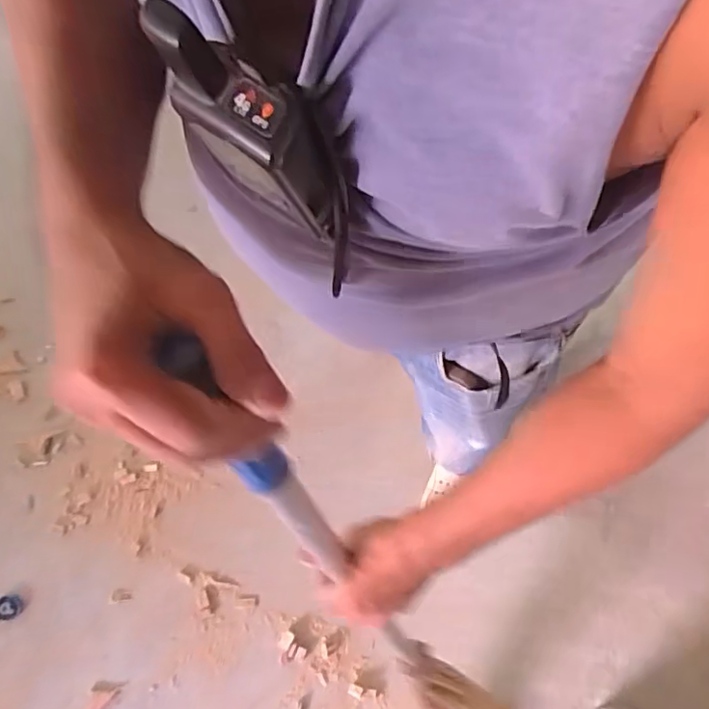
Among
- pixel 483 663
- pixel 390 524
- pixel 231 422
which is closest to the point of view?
pixel 231 422

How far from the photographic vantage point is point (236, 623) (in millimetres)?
1243

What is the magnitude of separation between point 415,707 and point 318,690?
0.209 metres

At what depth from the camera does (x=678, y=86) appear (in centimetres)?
15.0

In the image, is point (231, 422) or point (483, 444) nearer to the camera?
point (231, 422)

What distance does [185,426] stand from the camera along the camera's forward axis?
25.0 centimetres

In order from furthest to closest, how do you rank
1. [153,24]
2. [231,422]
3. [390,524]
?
[390,524] > [231,422] > [153,24]

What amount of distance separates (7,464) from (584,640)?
137.1 centimetres

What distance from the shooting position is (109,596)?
4.268ft

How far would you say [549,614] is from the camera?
1145mm

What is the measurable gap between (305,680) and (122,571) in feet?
1.544

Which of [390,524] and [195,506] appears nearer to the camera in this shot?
[390,524]

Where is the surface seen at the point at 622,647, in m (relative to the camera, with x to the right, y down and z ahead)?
(0.591, 0.647, 1.117)

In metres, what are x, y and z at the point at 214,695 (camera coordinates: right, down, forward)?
(-0.287, 0.733, 1.213)

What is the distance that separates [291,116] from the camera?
0.208 meters

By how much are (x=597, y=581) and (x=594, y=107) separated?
125.8cm

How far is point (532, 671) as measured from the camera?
1.123m

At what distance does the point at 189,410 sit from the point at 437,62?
0.164m

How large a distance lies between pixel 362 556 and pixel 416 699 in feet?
2.897

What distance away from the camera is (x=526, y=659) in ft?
3.703

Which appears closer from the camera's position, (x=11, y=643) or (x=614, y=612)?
(x=614, y=612)

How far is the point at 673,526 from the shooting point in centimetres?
118.6

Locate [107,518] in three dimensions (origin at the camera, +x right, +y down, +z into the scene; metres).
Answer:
(-0.544, 0.381, 1.359)
